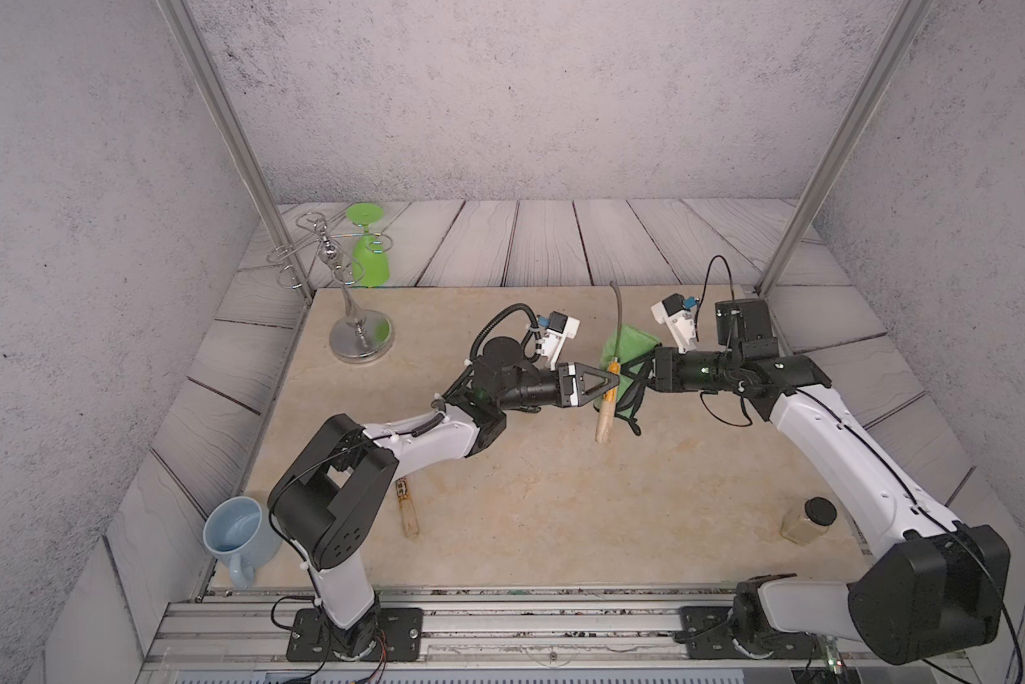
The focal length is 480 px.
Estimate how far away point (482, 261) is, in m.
1.210
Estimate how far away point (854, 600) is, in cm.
45.9
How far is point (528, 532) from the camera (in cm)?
85.5
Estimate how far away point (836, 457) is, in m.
0.487
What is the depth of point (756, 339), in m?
0.619
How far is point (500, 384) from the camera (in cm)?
67.5
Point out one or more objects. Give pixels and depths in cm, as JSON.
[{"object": "chrome glass rack stand", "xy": [365, 337], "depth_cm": 113.5}, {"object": "aluminium base rail", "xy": [604, 627], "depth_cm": 75.9}]
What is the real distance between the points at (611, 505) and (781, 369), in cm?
43.7
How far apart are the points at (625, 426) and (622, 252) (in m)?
0.552
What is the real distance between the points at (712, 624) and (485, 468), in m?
0.446
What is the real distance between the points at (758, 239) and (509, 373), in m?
0.833
